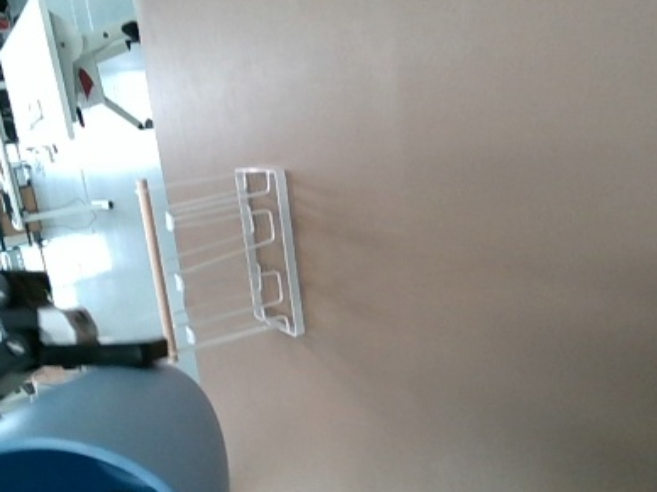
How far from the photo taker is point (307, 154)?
79.0cm

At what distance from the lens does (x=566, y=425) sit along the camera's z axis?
531 mm

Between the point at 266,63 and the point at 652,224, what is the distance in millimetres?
523

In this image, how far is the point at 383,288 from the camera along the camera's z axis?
0.711 m

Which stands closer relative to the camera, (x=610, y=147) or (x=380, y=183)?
(x=610, y=147)

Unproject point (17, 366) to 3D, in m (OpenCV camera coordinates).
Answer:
(-0.124, 0.048, 0.247)

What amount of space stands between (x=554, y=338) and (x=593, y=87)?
0.620 ft

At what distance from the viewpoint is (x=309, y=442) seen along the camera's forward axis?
0.969m

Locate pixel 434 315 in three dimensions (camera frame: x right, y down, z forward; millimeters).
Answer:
(101, 68, 646)

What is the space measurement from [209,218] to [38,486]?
93.1 cm

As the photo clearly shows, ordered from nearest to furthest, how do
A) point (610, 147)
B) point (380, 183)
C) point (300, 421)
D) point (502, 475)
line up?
point (610, 147) < point (502, 475) < point (380, 183) < point (300, 421)

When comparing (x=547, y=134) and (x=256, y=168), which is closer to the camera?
(x=547, y=134)

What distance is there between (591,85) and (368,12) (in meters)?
0.251

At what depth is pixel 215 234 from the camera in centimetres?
109.7

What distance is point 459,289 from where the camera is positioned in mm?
607

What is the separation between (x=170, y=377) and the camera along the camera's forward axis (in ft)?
0.677

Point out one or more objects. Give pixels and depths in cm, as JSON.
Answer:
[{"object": "rack", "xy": [254, 267], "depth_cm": 98.0}]

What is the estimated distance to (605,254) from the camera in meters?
0.471
